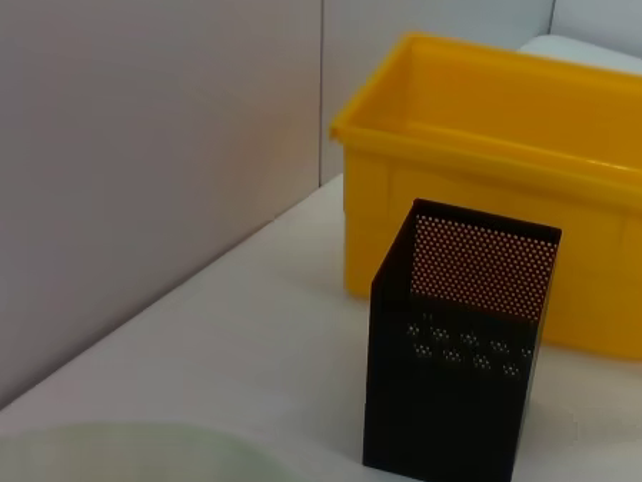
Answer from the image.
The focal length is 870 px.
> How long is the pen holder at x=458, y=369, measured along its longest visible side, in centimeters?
13.0 centimeters
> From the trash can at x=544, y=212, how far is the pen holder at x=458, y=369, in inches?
4.4 inches
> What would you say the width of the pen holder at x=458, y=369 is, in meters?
0.072 meters
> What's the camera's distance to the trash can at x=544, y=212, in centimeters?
45.2 centimeters
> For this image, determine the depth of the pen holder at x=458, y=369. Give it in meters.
0.375 meters
